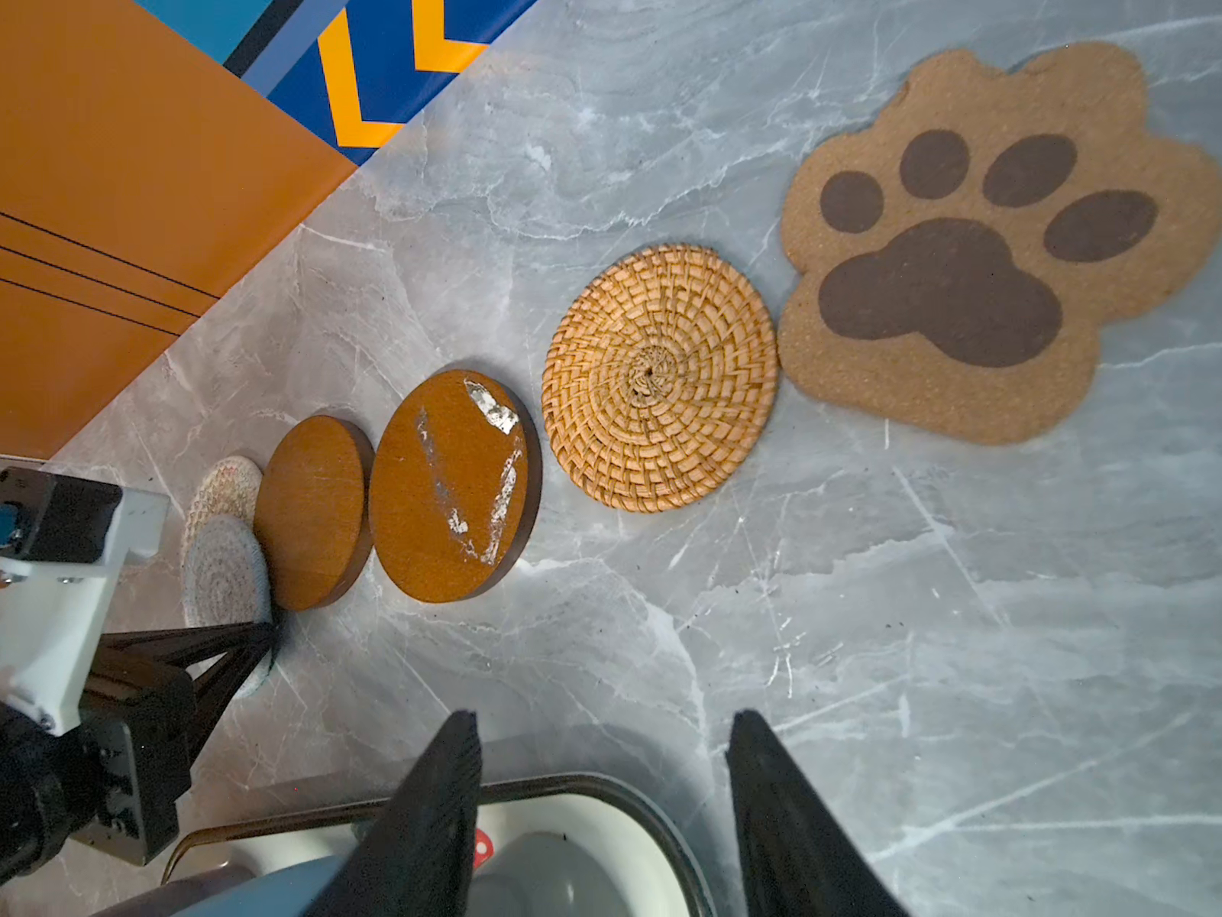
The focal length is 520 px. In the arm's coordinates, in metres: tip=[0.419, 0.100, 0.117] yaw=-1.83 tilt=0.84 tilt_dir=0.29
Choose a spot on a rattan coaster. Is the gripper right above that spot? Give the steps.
Rattan coaster: pixel (658, 373)
Going straight down, the gripper lands at: (754, 656)
Error right in the picture: about -0.031 m
Error up in the picture: about 0.102 m
Picture right, in the arm's axes = (cos(yaw), sin(yaw)) = (cos(-1.83), sin(-1.83)) = (-0.256, -0.967)
Picture up, in the arm's axes = (-sin(yaw), cos(yaw)) = (0.967, -0.256)
Move = error right * picture right + error up * picture up = -0.031 * (-0.256, -0.967) + 0.102 * (0.967, -0.256) = (0.107, 0.004) m
New position = tip + move = (0.419, 0.100) + (0.107, 0.004) = (0.526, 0.104) m
Distance to move = sqrt(0.107^2 + 0.004^2) = 0.107 m
Lined up (within 0.02 m)? 0.107 >= 0.02, so no
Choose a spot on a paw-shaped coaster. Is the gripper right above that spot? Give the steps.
Paw-shaped coaster: pixel (1008, 238)
Going straight down, the gripper lands at: (754, 656)
Error right in the picture: about 0.090 m
Error up in the picture: about 0.122 m
Picture right, in the arm's axes = (cos(yaw), sin(yaw)) = (cos(-1.83), sin(-1.83)) = (-0.256, -0.967)
Picture up, in the arm's axes = (-sin(yaw), cos(yaw)) = (0.967, -0.256)
Move = error right * picture right + error up * picture up = 0.090 * (-0.256, -0.967) + 0.122 * (0.967, -0.256) = (0.095, -0.118) m
New position = tip + move = (0.419, 0.100) + (0.095, -0.118) = (0.514, -0.018) m
Distance to move = sqrt(0.095^2 + (-0.118)^2) = 0.151 m
Lined up (within 0.02 m)? 0.151 >= 0.02, so no
